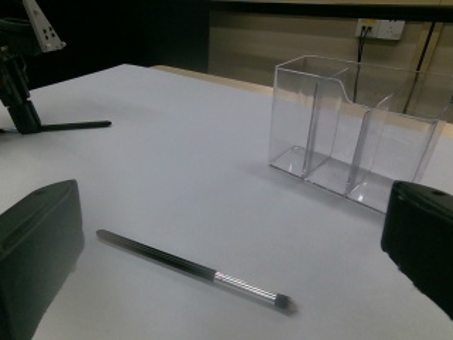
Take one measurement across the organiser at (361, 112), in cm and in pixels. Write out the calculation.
True size ≈ 11.7 cm
Opposite edges: (350, 199), (369, 65)
Size in the image = √((369 - 350)² + (199 - 65)²) = 135 px
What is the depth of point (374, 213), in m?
0.251
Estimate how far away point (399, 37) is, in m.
1.218
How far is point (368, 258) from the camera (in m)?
0.213
